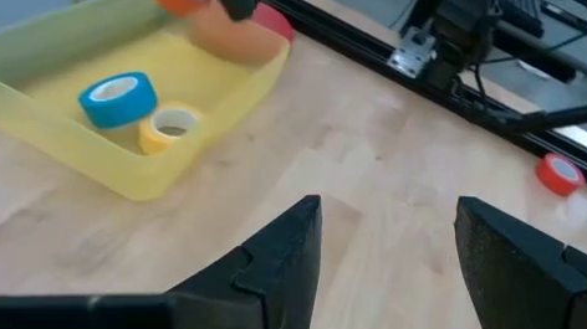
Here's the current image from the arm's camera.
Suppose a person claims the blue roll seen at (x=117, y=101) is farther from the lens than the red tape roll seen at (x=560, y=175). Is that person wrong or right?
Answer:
wrong
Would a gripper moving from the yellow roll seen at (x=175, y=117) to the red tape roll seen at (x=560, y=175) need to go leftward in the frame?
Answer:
no
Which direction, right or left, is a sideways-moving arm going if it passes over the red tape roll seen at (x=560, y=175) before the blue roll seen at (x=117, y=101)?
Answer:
left
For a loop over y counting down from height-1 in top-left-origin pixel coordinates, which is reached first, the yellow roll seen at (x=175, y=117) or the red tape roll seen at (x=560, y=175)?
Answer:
the red tape roll
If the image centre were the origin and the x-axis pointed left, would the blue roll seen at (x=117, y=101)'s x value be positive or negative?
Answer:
positive
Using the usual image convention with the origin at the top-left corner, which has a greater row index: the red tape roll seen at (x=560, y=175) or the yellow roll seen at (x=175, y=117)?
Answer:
the red tape roll
